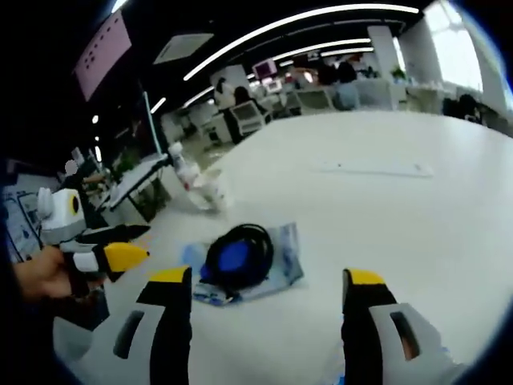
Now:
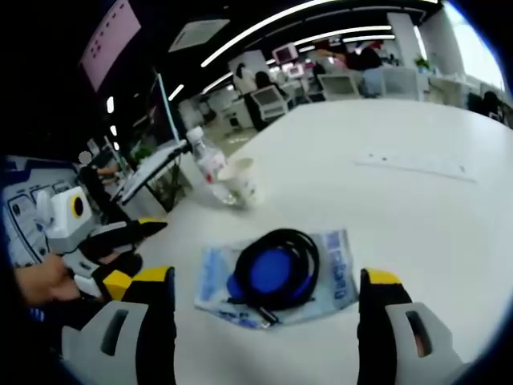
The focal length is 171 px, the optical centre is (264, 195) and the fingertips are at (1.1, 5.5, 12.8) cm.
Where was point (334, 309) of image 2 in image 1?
[285, 285]
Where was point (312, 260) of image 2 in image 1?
[267, 248]
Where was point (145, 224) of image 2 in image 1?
[131, 227]
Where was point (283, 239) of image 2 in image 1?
[244, 232]
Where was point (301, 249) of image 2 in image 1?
[259, 240]
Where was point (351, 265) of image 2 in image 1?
[297, 249]
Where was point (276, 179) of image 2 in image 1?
[244, 186]
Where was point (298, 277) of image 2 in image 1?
[256, 261]
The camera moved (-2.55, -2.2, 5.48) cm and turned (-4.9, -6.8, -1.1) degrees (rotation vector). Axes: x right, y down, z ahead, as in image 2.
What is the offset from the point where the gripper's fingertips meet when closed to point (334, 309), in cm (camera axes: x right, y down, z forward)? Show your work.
Match in image 1: (285, 285)
Lens distortion: too large to triangulate
Depth by eye ≈ 13.3 cm
Right of the camera ≈ 7.1 cm
Down from the camera ≈ 11.5 cm
Offset = (right, down, depth) - fingertips = (7.1, 11.5, 13.3) - (1.1, 5.5, 12.8) = (6.0, 6.0, 0.5) cm
Between the fingers? no
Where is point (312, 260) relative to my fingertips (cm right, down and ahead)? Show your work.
Match in image 1: (267, 248)
Lens distortion: too large to triangulate
Depth by eye ≈ 18.1 cm
Right of the camera ≈ 5.5 cm
Down from the camera ≈ 7.5 cm
Offset = (right, down, depth) - fingertips = (5.5, 7.5, 18.1) - (1.1, 5.5, 12.8) = (4.4, 2.0, 5.3) cm
Between the fingers? no
